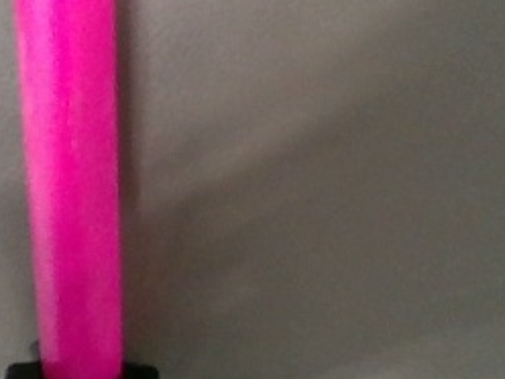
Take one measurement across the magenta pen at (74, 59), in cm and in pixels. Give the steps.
Real size ≈ 1.5 cm
Opposite edges: (18, 61), (114, 59)
Apparent size = √((114 - 18)² + (61 - 59)²) = 96 px
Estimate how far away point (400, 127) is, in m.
0.131
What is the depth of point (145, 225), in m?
0.145
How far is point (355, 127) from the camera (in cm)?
13.2
